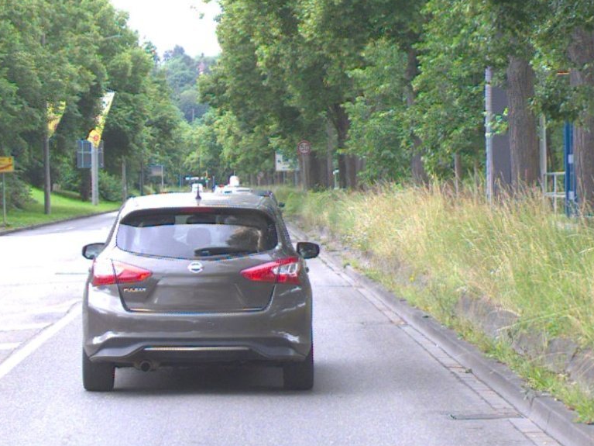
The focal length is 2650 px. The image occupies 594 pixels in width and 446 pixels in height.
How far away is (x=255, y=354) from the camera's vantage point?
62.8 feet

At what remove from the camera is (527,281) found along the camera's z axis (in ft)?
82.7

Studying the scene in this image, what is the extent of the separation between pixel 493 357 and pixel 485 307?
6.57 m

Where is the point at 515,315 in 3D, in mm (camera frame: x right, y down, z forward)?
(2081, 870, 25296)

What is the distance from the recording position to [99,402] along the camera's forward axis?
63.8 ft

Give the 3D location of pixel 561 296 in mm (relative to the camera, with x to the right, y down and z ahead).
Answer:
(2210, 609, 22245)

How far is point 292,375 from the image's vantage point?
1985 centimetres

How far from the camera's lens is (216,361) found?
19.0 m

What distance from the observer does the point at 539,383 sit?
19112 millimetres

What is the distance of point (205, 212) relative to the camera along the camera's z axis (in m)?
19.5

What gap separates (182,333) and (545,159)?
2389 centimetres

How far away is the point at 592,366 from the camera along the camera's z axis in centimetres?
1932

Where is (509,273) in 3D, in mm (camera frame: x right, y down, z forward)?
(2106, 500, 26385)

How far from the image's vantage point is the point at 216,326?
19.1 m
